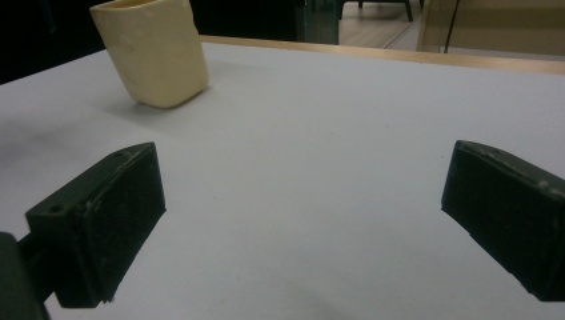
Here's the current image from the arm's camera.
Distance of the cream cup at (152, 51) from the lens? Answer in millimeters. 298 millimeters
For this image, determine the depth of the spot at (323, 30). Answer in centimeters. 191.0 centimeters
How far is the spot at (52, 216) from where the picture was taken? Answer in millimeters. 55 millimeters
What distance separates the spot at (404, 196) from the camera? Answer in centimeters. 19.5 centimeters
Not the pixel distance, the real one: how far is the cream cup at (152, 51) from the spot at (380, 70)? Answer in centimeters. 26.8 centimeters
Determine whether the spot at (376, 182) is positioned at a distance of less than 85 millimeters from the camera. no
